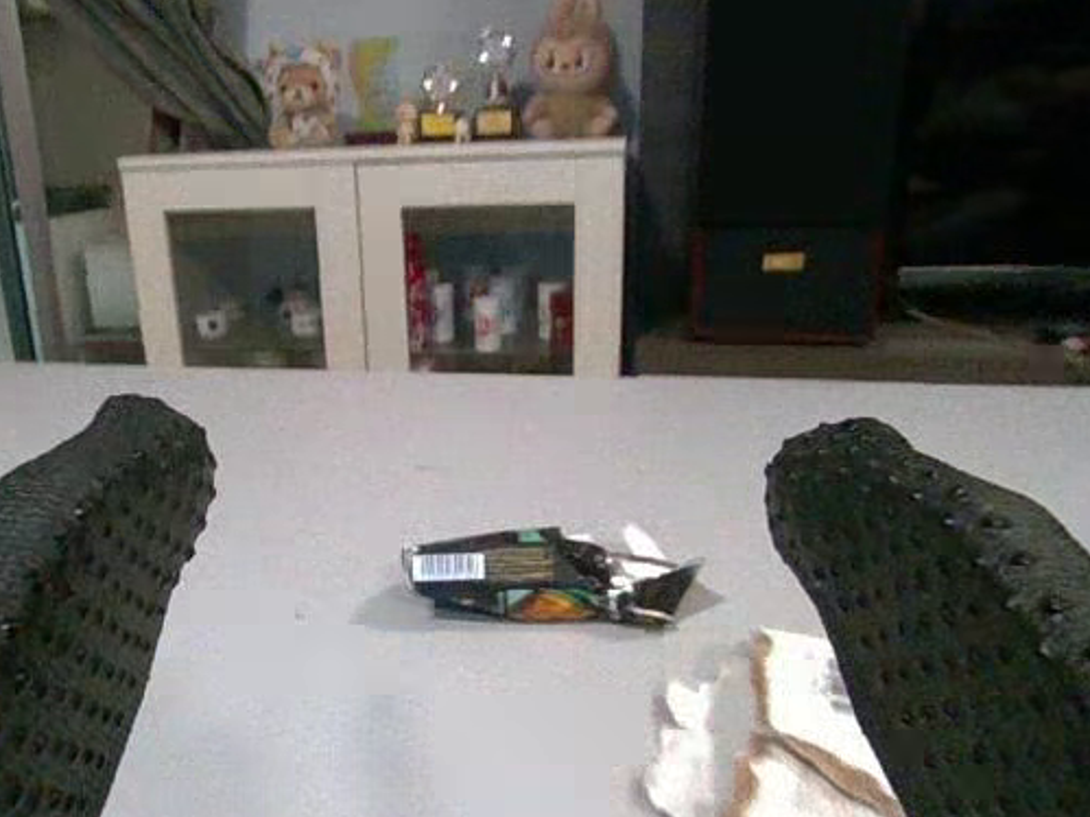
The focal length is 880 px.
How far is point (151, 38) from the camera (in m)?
1.414
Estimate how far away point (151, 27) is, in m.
1.405
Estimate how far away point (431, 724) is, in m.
0.294
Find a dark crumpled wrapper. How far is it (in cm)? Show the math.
Position in the image: (545, 577)
Opposite edges: (402, 567), (694, 577)
Apparent span = sqrt((694 - 402)**2 + (577 - 567)**2) = 292 px
True span ~ 12.1 cm
Depth = focal length * true span / apparent span = 880 * 12.1 / 292 = 36.5 cm
